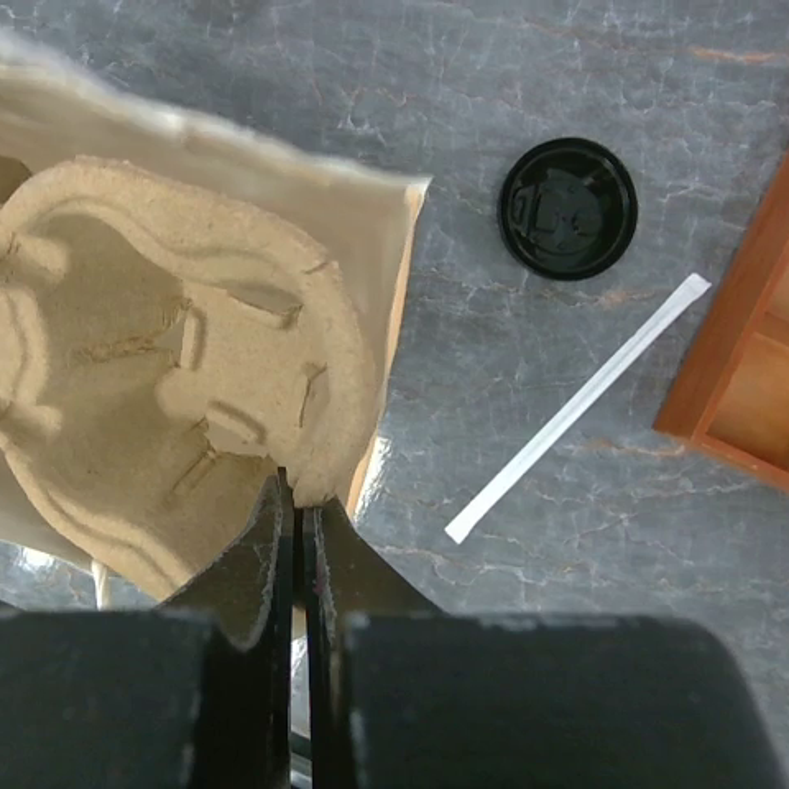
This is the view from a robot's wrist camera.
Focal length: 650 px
Question: Tell me the width of the black lid near (566, 201) in the real world.
a: 13.8 cm
b: 8.8 cm
Answer: b: 8.8 cm

